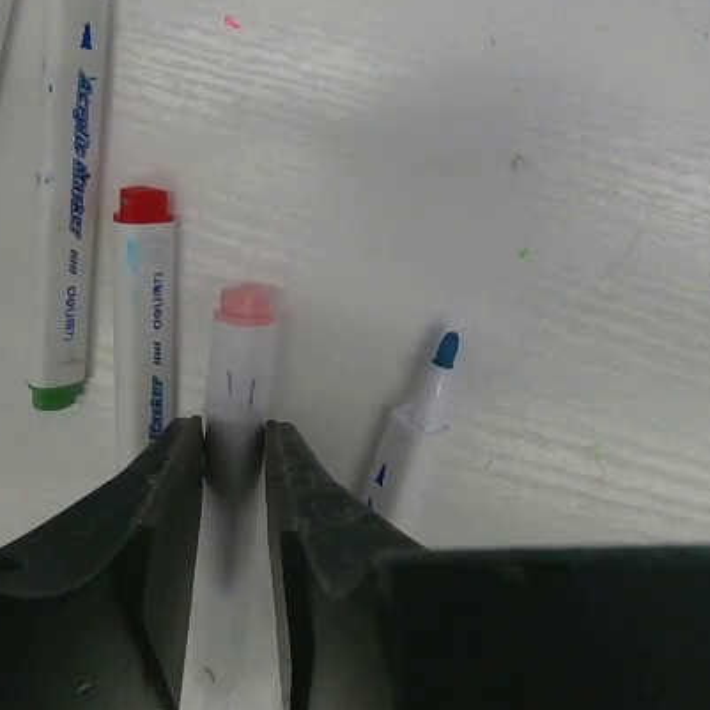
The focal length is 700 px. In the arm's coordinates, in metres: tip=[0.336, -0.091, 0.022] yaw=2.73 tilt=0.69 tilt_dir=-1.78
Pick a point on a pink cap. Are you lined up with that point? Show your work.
Pink cap: pixel (245, 303)
Where the gripper would land if it went straight down: (232, 432)
Offset right in the image ~ 0.002 m
Offset up in the image ~ 0.027 m
Image right, in the arm's axes = (cos(yaw), sin(yaw)) = (cos(2.73), sin(2.73)) = (-0.916, 0.400)
Image up, in the arm's axes = (-sin(yaw), cos(yaw)) = (-0.400, -0.916)
Move = offset right * image right + offset up * image up = 0.002 * (-0.916, 0.400) + 0.027 * (-0.400, -0.916) = (-0.013, -0.024) m
Goal = tip + move = (0.336, -0.091) + (-0.013, -0.024) = (0.323, -0.115) m
Length of the move = sqrt((-0.013)**2 + (-0.024)**2) = 0.027 m
Lined up (within 0.02 m)? 0.027 >= 0.02, so no
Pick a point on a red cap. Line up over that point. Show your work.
Red cap: pixel (142, 204)
Where the gripper would land if it went straight down: (232, 432)
Offset right in the image ~ -0.018 m
Offset up in the image ~ 0.048 m
Image right, in the arm's axes = (cos(yaw), sin(yaw)) = (cos(2.73), sin(2.73)) = (-0.916, 0.400)
Image up, in the arm's axes = (-sin(yaw), cos(yaw)) = (-0.400, -0.916)
Move = offset right * image right + offset up * image up = -0.018 * (-0.916, 0.400) + 0.048 * (-0.400, -0.916) = (-0.003, -0.051) m
Goal = tip + move = (0.336, -0.091) + (-0.003, -0.051) = (0.333, -0.142) m
Length of the move = sqrt((-0.003)**2 + (-0.051)**2) = 0.051 m
Lined up before moving (within 0.02 m)? 0.051 >= 0.02, so no
